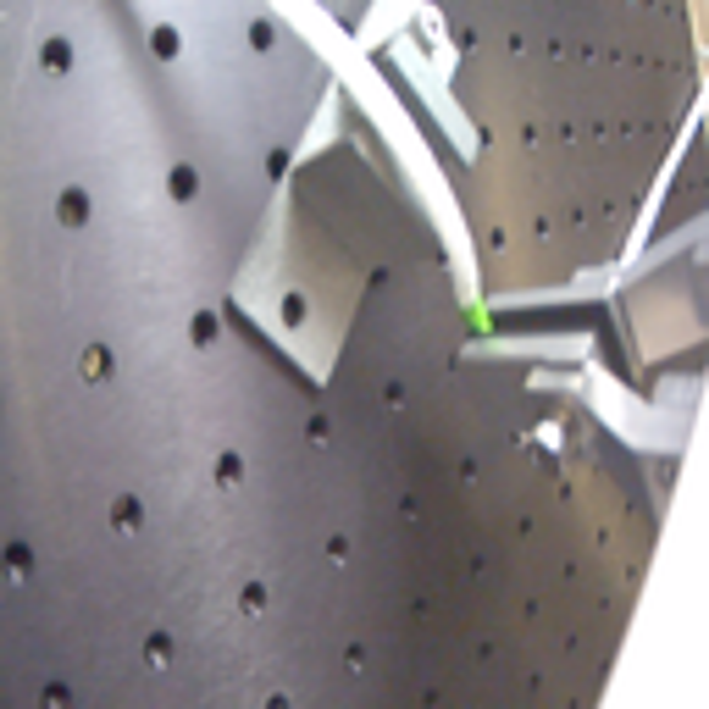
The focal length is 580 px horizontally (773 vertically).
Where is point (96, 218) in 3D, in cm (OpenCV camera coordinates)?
(-5.5, -2.2, 11.3)

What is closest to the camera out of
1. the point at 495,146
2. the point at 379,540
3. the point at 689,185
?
the point at 379,540

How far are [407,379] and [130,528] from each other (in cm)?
8.1

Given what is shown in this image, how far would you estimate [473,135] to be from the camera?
137 mm

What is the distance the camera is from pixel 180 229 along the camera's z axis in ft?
0.407

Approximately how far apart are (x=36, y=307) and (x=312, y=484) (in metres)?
0.074

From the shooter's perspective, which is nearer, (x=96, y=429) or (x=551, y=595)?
(x=96, y=429)

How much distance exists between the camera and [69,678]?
0.360 feet

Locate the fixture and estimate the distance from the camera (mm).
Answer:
(318, 235), 142 mm

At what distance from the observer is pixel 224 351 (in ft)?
0.431

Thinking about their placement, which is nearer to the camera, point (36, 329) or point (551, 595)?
point (36, 329)

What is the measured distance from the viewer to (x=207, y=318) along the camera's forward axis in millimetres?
139

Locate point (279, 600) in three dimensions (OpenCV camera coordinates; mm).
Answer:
(-20, 46, 141)

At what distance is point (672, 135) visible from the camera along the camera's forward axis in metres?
0.270

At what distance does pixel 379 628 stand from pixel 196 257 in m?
0.093

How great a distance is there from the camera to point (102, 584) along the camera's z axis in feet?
0.377

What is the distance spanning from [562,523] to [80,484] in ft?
0.564

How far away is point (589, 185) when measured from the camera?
219 mm
